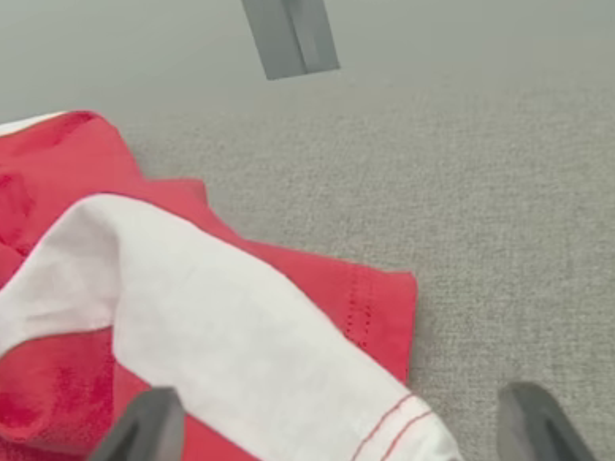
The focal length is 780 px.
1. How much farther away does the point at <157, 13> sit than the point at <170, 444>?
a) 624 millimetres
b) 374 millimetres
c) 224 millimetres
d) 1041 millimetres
a
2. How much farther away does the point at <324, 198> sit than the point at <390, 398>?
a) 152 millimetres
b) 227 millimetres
a
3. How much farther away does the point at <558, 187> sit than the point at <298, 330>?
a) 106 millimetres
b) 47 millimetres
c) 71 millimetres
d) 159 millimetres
a
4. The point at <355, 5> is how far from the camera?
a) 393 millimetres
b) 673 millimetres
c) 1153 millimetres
b
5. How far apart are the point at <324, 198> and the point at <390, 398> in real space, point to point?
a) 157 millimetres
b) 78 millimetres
a
